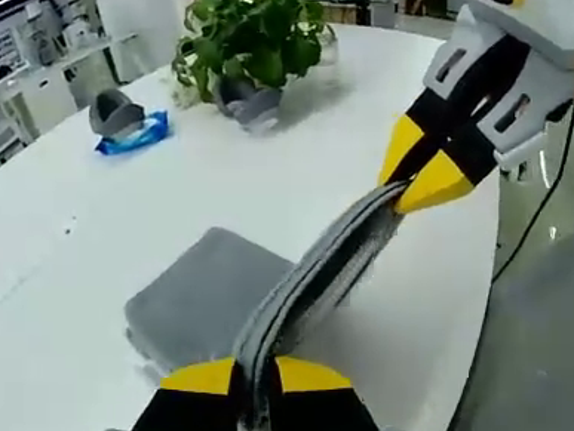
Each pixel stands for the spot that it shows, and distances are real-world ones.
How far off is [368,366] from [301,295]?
0.646ft

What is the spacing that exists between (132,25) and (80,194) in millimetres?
3059

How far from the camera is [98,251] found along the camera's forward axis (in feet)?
1.327

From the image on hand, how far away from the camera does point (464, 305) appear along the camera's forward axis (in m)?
0.309

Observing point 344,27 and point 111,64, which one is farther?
point 111,64

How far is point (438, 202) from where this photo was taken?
0.526 feet

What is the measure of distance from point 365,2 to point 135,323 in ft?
6.457

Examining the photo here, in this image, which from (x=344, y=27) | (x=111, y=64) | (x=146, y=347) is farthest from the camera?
(x=111, y=64)

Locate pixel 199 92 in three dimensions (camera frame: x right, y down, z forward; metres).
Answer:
(-0.194, -0.278, 0.653)

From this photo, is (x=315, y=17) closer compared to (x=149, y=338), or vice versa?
(x=149, y=338)

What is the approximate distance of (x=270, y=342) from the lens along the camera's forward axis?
116mm

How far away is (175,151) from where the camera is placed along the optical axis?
58.5 cm

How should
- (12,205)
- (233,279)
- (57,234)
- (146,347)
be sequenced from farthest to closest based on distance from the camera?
(12,205), (57,234), (233,279), (146,347)

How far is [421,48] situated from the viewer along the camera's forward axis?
1.102 m

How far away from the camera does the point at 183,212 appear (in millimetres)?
453

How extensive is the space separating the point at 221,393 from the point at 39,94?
2.803 m

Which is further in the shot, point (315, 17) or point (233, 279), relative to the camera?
point (315, 17)

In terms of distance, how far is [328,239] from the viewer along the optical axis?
14.6 cm

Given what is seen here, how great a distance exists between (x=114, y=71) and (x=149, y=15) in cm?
131.1

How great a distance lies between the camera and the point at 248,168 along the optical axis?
52.3 centimetres

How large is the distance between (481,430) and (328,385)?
0.263 metres

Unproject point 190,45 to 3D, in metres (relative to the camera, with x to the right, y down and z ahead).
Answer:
(-0.226, -0.411, 0.652)

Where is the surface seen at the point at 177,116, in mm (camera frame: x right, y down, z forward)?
(-265, -243, 709)
